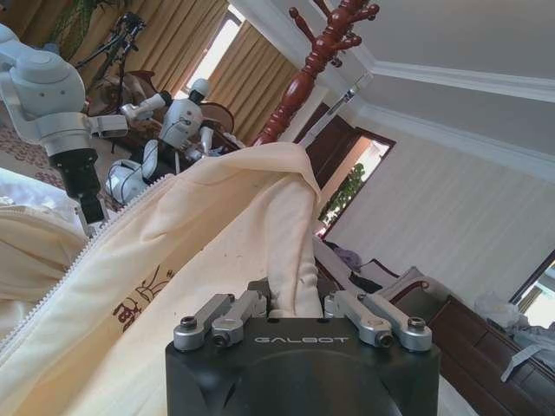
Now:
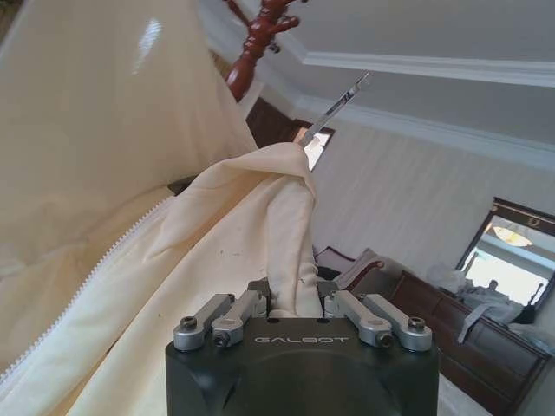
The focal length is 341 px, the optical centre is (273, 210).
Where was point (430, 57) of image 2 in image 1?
[507, 75]
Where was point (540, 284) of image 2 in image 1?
out of view
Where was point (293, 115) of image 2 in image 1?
[354, 123]
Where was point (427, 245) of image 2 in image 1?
[480, 273]
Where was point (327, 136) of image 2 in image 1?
[386, 147]
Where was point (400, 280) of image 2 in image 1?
[444, 304]
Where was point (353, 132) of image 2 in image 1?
[414, 145]
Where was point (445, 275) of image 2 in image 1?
[495, 306]
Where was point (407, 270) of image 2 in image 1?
[453, 296]
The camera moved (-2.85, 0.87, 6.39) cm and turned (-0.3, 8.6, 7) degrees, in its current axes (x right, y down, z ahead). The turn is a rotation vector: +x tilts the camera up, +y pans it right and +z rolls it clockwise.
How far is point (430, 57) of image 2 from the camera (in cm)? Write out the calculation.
Match in image 1: (507, 75)
Lens distortion: small
With the camera's turn undone = (507, 75) rotated by (0.3, -8.6, -7) degrees = (423, 62)
Shift in x = 423 - 430 = -7 px, too small to triangulate
Estimated depth ≈ 296.8 cm
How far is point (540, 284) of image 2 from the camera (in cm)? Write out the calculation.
Match in image 1: out of view, so can't triangulate
Estimated depth ≈ 275.7 cm
